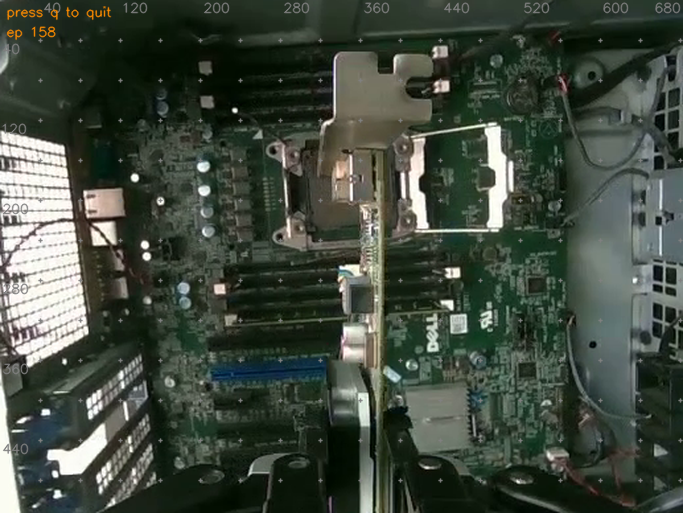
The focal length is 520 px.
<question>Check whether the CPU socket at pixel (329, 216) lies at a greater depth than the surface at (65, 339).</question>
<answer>Yep</answer>
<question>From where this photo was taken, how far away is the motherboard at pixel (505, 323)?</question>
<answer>35.4 cm</answer>
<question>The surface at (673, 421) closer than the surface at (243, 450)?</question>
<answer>Yep</answer>
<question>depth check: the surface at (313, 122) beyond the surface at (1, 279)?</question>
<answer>Yep</answer>
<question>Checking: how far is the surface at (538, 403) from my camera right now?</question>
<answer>36.1 cm</answer>
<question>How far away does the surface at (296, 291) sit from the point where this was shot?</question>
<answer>34.3 cm</answer>
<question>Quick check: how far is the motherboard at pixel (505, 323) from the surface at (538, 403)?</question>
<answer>6.3 cm</answer>
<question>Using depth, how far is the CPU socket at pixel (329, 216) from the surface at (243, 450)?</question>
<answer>17.2 cm</answer>
